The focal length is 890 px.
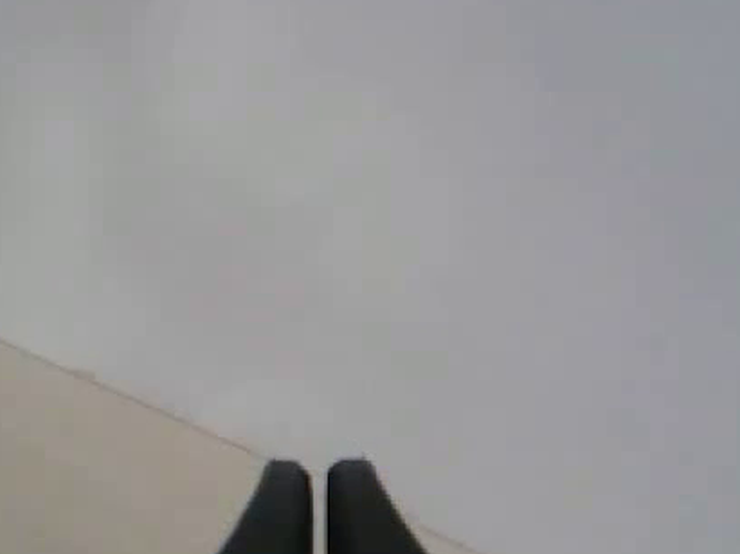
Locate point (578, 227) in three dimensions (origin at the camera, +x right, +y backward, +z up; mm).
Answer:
(115, -495, 27)

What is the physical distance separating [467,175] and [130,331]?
0.865ft

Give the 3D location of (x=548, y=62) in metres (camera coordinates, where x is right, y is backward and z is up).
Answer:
(0.089, -0.449, 0.107)

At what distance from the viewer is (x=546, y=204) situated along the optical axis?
491 mm

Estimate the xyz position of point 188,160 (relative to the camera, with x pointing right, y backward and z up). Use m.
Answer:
(-0.108, -0.523, 0.069)

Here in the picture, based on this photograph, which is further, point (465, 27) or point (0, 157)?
point (0, 157)

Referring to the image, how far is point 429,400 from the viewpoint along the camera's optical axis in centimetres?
58.3

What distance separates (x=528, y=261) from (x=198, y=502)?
0.912ft

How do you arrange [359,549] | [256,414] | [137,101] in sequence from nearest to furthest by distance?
[359,549], [137,101], [256,414]

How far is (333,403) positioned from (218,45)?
251 mm

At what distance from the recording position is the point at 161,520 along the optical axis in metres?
0.577

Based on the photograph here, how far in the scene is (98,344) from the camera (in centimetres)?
61.8

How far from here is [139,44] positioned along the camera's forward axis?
1.605ft

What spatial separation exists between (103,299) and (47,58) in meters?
0.167

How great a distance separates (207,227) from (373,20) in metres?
0.169

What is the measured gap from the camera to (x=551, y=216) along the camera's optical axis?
494 mm

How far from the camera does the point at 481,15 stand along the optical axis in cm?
44.3

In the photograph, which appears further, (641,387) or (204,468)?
(204,468)

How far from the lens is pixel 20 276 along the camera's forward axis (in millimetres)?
598

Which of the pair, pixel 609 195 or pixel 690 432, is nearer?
pixel 609 195

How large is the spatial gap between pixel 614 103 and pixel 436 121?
90mm

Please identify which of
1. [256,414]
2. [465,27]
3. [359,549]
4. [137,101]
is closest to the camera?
[359,549]

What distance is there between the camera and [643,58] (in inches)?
17.30
